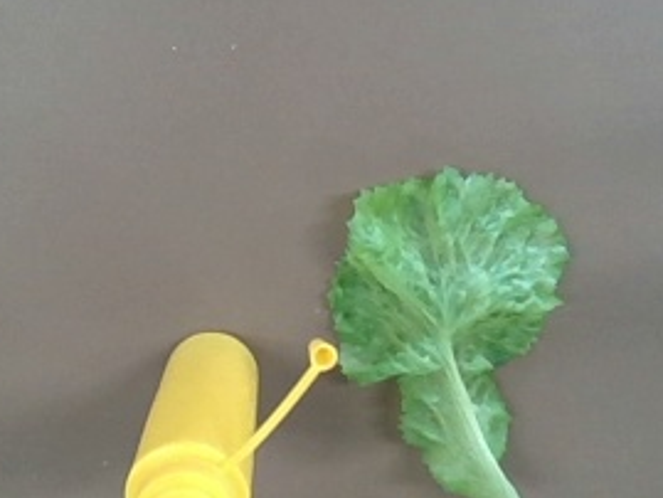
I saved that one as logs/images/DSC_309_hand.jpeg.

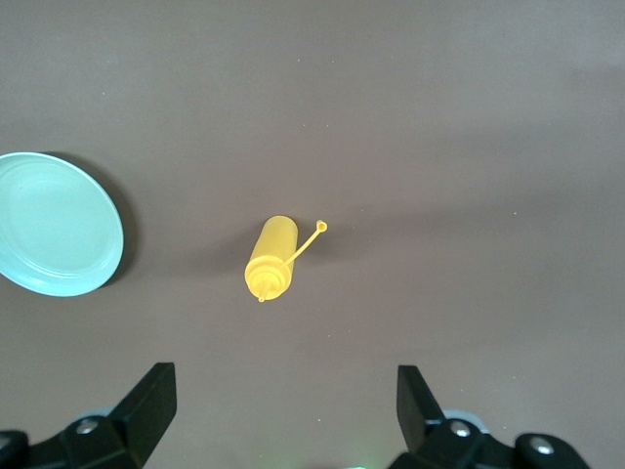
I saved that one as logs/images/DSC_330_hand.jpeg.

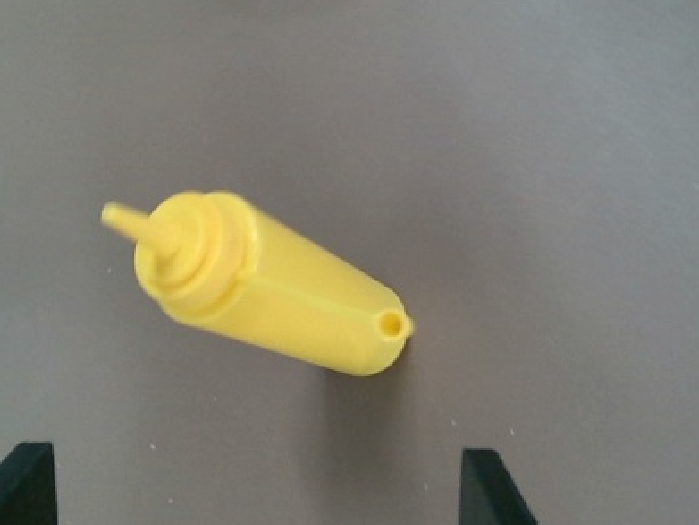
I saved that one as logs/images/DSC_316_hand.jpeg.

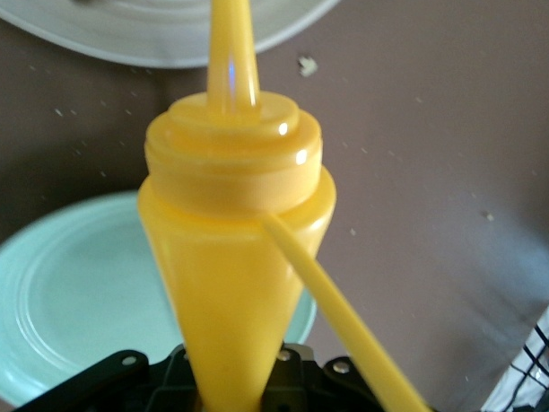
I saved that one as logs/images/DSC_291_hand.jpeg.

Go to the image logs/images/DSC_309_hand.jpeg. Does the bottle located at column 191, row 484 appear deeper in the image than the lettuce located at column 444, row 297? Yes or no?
no
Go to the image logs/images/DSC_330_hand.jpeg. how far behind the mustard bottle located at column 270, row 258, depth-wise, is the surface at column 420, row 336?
about 195 millimeters
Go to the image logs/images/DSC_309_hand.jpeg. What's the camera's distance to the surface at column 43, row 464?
about 498 millimeters
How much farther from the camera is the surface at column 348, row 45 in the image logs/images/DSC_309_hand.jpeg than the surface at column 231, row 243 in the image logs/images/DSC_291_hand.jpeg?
368 millimeters
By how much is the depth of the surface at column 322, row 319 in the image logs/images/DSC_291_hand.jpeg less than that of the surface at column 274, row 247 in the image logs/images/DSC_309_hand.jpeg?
183 millimeters
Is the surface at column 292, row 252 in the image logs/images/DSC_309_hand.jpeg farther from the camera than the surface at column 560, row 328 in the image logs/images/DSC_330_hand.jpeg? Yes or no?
no
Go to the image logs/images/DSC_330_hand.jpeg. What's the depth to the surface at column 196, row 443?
about 655 millimeters
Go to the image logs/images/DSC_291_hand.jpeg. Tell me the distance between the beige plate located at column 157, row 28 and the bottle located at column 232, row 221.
about 95 millimeters
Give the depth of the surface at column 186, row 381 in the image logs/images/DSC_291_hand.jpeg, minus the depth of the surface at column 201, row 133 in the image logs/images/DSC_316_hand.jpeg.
-342 millimeters
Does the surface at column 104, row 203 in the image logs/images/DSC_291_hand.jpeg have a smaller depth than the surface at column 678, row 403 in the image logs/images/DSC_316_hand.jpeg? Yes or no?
yes
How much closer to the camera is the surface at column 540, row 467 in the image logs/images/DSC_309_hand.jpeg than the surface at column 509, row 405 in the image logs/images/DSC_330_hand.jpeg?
108 millimeters
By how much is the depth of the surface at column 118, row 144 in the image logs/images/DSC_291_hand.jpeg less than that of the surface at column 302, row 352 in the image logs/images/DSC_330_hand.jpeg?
416 millimeters
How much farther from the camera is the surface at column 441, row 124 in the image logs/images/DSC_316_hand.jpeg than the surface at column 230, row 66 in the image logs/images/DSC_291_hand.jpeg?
222 millimeters
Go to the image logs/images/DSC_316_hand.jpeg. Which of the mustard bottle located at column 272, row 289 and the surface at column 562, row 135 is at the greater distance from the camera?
the surface at column 562, row 135
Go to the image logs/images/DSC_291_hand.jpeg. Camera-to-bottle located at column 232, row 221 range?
about 94 millimeters
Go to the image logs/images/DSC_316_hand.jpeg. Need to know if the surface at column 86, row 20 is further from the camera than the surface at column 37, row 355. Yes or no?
yes
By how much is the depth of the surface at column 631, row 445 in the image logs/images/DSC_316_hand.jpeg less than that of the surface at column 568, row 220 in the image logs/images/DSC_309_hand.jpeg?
196 millimeters
